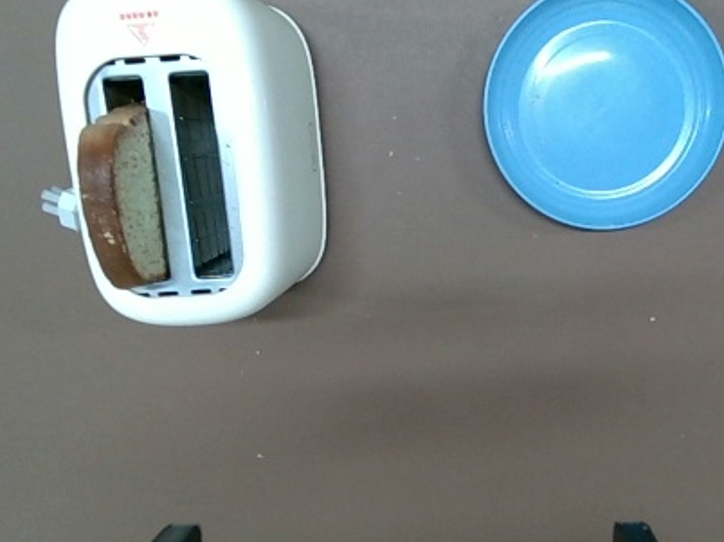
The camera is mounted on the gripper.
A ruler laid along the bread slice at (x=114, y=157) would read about 10 cm.
